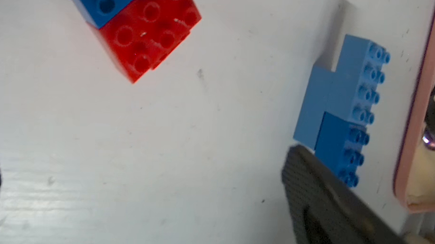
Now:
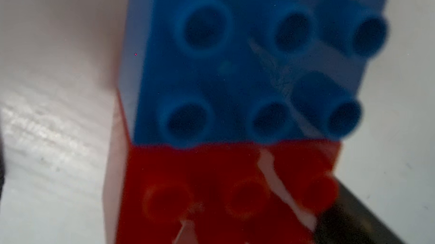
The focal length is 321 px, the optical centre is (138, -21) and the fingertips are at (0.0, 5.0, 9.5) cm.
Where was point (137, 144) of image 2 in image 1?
[99, 26]
